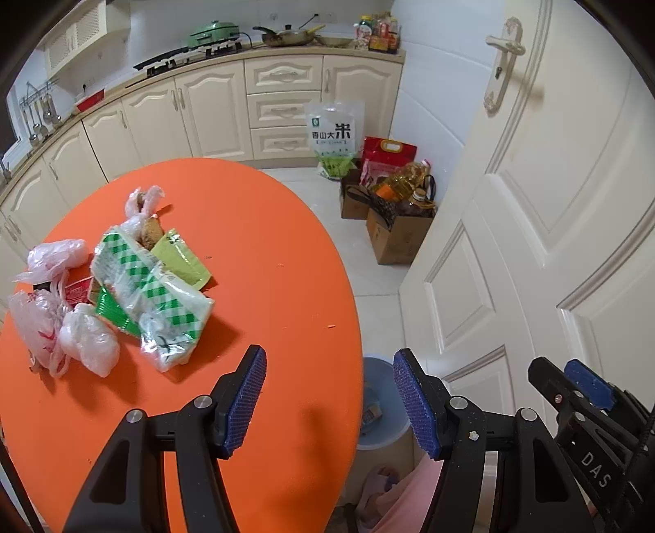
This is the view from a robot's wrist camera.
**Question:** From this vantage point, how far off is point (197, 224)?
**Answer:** Maybe 25.3 cm.

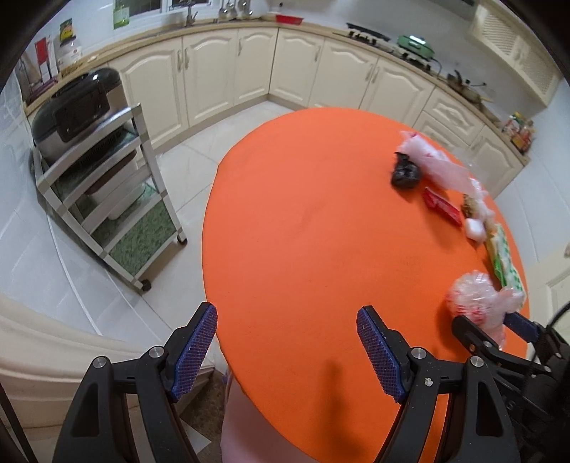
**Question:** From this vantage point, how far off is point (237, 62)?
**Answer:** Maybe 119.7 cm.

